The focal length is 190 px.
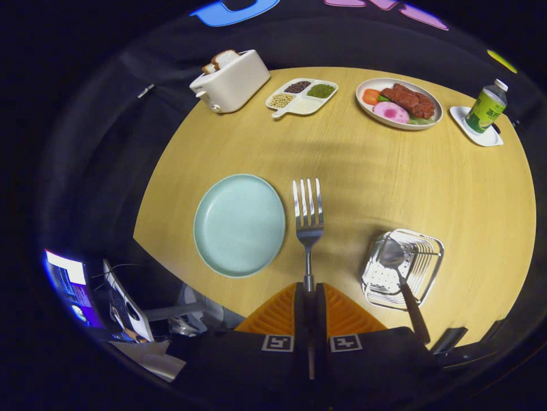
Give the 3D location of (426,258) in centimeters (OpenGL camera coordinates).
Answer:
(22.7, -9.2, -20.2)

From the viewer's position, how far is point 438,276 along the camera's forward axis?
182mm

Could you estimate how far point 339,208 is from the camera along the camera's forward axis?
0.29m

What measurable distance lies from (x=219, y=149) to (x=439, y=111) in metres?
0.54

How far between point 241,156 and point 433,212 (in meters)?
0.41

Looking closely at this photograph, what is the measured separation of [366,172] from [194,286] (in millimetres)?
453

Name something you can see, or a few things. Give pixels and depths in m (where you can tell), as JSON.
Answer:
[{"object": "pale green plate", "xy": [239, 224], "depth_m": 0.349}, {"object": "fork", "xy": [308, 220]}, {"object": "bench", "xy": [399, 171], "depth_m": 0.266}, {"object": "wire cutlery holder", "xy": [403, 268]}]

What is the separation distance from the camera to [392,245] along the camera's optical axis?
223mm

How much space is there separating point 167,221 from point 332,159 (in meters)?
0.45

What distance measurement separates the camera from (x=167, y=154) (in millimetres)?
564

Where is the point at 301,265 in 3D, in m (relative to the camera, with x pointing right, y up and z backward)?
(0.042, -0.112, -0.286)

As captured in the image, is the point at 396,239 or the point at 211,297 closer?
the point at 396,239

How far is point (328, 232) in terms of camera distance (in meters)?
0.28

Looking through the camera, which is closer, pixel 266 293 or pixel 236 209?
pixel 266 293

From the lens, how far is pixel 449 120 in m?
0.24

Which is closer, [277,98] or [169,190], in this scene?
[277,98]

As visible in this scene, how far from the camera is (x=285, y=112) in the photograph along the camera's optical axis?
0.39 meters

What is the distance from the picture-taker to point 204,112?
57.8cm
